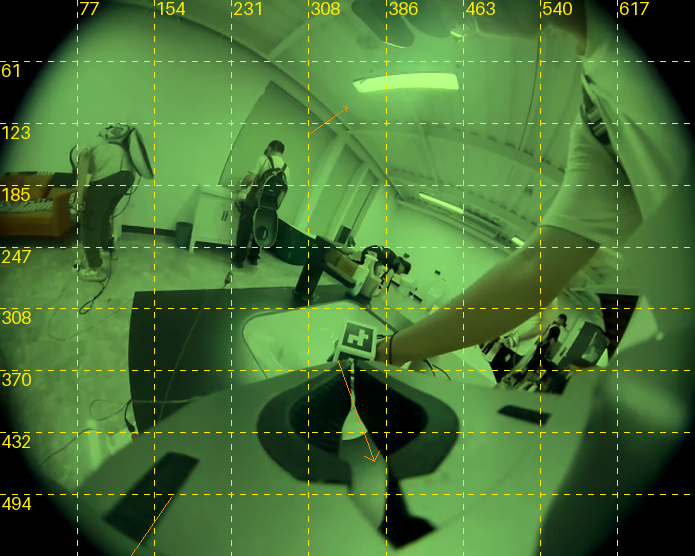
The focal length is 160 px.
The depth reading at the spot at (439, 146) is 2.1 m.
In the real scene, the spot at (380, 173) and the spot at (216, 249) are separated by 4.2 m, point to point.
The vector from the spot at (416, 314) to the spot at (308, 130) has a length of 4.4 m.
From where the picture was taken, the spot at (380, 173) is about 4.0 m away.
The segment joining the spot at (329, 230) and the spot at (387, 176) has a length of 2.3 m.
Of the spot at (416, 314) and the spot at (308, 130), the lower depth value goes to the spot at (308, 130).
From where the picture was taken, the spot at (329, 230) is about 4.1 m away.
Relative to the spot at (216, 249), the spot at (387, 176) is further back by 2.1 m.
